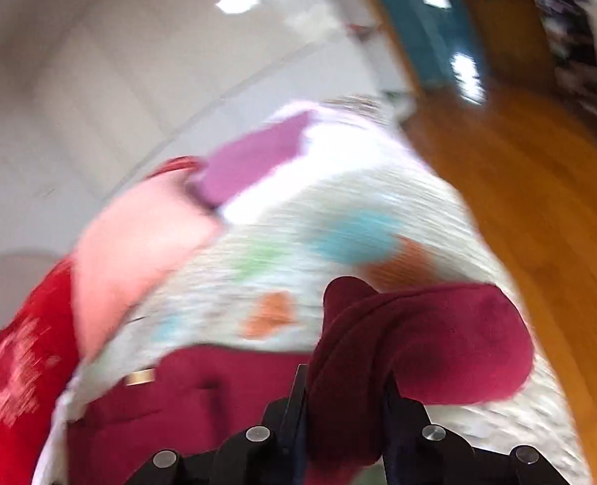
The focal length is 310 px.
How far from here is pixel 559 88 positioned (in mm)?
1303

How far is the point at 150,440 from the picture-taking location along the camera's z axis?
0.254 metres

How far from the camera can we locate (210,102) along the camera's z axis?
176.6 centimetres

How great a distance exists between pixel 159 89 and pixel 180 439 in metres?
2.036

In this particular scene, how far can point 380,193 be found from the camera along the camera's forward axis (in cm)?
39.3

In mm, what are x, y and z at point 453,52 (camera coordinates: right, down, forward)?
(1310, -1833, 2194)

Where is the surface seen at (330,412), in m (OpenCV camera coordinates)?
(0.009, 0.052, 0.084)

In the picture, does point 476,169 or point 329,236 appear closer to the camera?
point 329,236

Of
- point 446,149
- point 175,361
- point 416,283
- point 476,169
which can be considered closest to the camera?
point 416,283

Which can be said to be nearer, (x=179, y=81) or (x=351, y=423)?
(x=351, y=423)

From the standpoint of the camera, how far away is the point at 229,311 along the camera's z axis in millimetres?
354

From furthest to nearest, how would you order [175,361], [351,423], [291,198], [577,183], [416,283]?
[577,183]
[291,198]
[175,361]
[416,283]
[351,423]

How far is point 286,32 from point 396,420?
1.976 metres

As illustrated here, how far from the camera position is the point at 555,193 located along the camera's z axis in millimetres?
896

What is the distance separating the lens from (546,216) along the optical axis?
0.846 m

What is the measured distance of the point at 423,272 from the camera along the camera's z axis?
270mm

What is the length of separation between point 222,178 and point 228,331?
53.5 centimetres

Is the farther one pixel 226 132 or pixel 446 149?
pixel 226 132

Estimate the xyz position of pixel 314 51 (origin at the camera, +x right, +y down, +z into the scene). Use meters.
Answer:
(0.058, -1.168, 1.615)

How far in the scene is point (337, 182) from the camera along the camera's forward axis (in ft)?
1.536

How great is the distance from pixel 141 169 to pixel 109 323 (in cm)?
180.6

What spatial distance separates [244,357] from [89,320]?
46.5 cm

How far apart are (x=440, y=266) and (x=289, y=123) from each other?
70.6cm
